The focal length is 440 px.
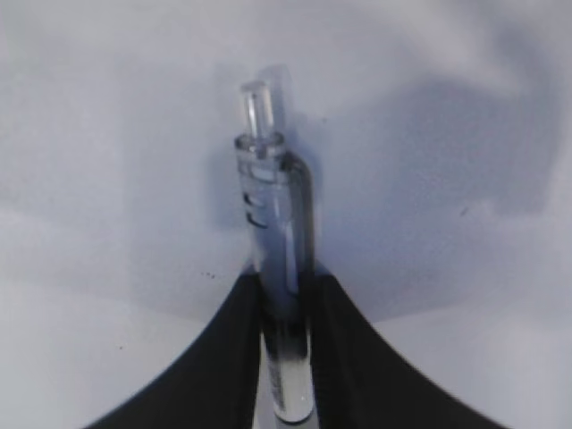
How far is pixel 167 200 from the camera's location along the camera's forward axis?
10.6 centimetres

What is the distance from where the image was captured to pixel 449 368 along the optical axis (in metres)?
0.131

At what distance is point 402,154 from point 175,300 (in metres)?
0.071

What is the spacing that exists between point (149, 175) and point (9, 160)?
0.104 feet

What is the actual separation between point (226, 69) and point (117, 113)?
26 millimetres

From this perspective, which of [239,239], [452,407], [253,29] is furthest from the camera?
[239,239]

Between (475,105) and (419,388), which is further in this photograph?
(475,105)

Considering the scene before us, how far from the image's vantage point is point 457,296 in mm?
118

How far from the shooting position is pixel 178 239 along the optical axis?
0.111 metres

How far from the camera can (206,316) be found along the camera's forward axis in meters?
0.123

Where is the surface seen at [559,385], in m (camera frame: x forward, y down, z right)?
(0.134, 0.057, 0.082)

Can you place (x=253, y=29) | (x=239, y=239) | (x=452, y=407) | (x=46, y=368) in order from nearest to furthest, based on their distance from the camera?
(x=452, y=407), (x=253, y=29), (x=239, y=239), (x=46, y=368)

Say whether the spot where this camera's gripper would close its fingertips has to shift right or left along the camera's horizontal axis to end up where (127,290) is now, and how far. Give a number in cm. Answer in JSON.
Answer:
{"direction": "left", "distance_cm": 4.2}

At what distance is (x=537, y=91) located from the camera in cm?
9.3

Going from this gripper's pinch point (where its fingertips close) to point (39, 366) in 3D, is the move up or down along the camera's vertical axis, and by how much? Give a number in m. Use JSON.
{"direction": "down", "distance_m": 0.025}

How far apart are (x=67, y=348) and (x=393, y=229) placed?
99mm

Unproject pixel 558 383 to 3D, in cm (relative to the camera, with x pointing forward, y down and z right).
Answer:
(13.3, 5.7, 8.2)

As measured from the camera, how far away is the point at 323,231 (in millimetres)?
109

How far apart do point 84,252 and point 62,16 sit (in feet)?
0.185

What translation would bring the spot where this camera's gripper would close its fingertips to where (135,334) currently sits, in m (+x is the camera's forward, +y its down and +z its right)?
(0.005, 0.014, -0.042)

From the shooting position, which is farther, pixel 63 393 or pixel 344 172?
pixel 63 393

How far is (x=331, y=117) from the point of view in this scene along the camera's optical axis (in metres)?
0.096

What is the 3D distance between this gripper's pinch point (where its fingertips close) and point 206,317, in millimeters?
23

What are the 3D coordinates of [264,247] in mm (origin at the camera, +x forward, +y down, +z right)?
(107, 12, -6)

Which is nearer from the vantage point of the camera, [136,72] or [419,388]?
[419,388]

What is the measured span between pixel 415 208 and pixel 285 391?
6.4 cm

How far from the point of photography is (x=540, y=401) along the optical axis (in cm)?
13.7
